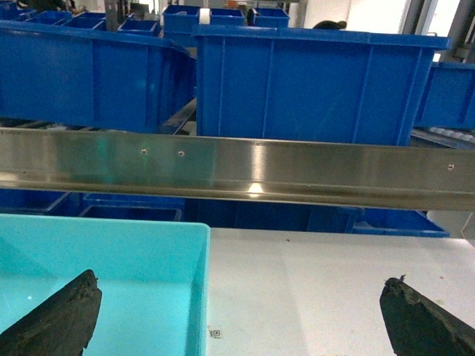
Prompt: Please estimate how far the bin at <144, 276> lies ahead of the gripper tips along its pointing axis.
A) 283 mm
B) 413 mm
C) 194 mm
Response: A) 283 mm

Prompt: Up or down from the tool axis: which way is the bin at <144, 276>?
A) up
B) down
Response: B) down

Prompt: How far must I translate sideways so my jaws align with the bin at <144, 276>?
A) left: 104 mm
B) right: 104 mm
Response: A) left: 104 mm

